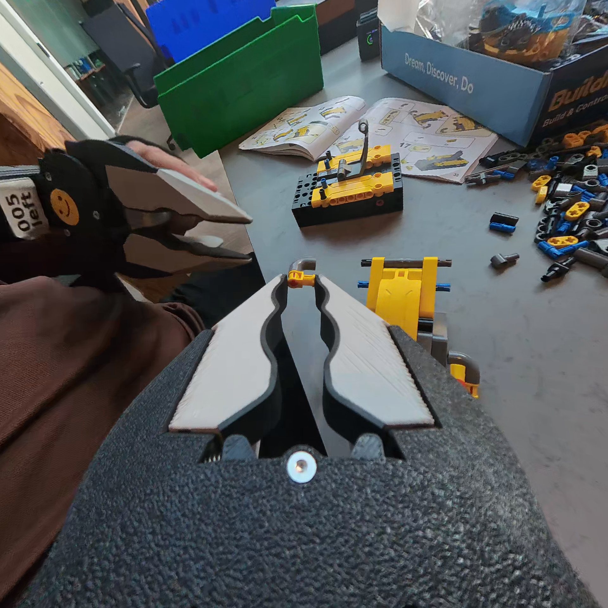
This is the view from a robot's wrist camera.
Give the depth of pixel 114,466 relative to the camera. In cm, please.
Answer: 5.5
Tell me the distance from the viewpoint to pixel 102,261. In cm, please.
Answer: 20.6
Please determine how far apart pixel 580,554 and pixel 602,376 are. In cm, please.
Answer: 8.1
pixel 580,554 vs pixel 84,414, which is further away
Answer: pixel 84,414
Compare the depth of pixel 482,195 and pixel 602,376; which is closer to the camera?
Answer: pixel 602,376
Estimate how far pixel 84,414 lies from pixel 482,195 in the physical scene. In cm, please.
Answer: 36.7
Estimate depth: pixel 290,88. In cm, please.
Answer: 44.7
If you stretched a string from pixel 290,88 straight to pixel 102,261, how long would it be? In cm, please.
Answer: 44.2
